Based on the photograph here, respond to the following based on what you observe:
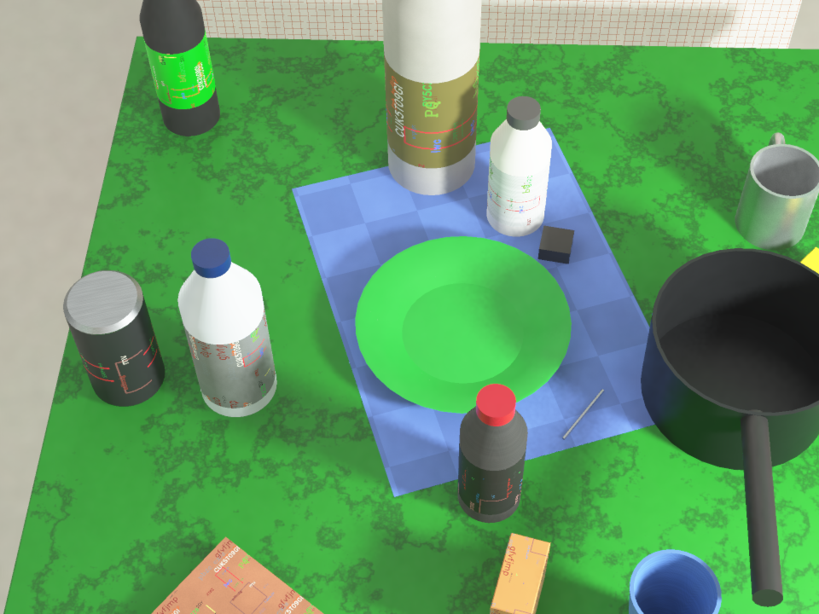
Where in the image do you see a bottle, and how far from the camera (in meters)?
(491, 455), 1.028 meters

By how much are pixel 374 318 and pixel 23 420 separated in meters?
1.04

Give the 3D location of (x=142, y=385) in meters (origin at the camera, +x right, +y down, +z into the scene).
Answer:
(-0.233, 0.069, 1.168)

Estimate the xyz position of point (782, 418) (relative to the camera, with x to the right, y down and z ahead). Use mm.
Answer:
(299, 89, 1069)

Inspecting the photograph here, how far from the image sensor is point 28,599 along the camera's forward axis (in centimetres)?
108.3

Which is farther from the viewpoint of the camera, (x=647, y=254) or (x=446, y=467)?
(x=647, y=254)

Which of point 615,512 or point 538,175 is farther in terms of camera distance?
point 538,175

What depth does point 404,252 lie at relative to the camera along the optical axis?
125.7cm

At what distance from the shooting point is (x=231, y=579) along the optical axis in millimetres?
1074

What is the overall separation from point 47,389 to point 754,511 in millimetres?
1393

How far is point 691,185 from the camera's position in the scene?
1.33 metres

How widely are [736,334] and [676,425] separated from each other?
0.444 feet

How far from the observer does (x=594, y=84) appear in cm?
141.3

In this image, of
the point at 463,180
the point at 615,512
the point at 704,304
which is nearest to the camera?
the point at 615,512

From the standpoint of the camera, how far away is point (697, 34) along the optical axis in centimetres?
164.7

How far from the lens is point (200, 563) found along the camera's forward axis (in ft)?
3.55

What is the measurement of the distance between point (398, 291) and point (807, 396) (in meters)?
0.38

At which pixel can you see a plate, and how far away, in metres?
(461, 322), 1.231 metres

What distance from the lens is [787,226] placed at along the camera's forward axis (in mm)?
1252
